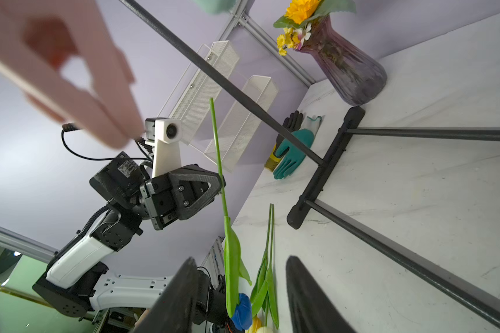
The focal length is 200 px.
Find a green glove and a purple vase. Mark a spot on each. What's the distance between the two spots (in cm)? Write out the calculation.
Green glove: pixel (294, 156), depth ≈ 61.6 cm
Purple vase: pixel (357, 75), depth ≈ 45.6 cm
Gap in the image plane ≈ 20.4 cm
Depth gap = 61.6 − 45.6 = 16.0 cm
Distance = √(gap in the image plane² + depth gap²) = √(20.4² + 16.0²) = 25.9 cm
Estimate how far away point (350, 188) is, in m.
0.40
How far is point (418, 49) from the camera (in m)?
0.43
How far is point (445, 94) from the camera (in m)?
0.34
